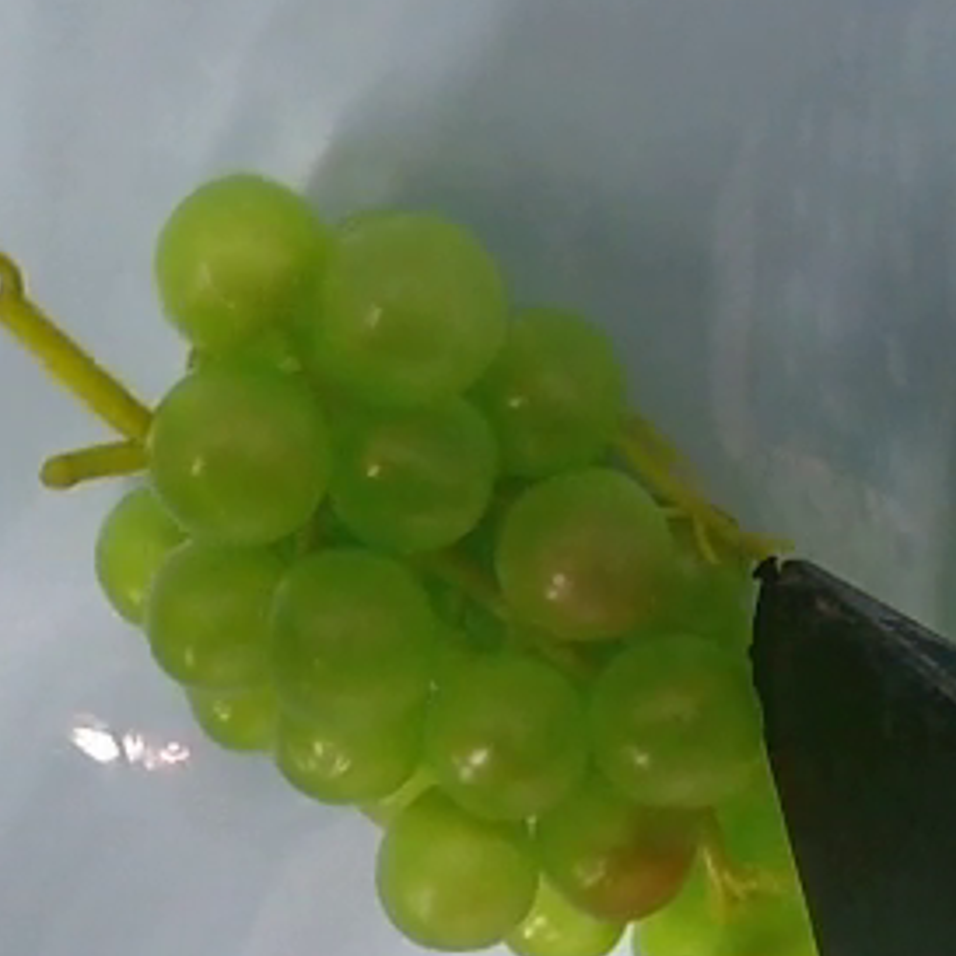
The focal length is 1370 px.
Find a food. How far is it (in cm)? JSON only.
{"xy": [425, 576], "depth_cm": 13.9}
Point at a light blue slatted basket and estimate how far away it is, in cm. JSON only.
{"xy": [940, 1], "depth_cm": 14.8}
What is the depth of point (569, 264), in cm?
16.2
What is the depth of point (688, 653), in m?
0.134
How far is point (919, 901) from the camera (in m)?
0.105
